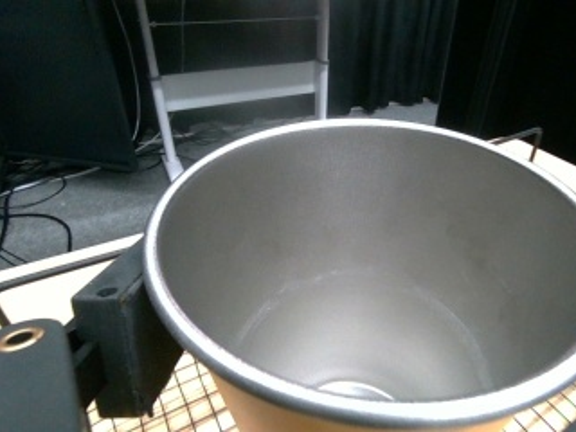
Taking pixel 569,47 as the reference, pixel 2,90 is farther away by 0.4 metres.
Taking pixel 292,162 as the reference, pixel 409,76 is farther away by 2.3 metres.
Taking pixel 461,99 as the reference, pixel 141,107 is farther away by 0.5 metres.
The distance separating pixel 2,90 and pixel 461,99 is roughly 1.7 metres.
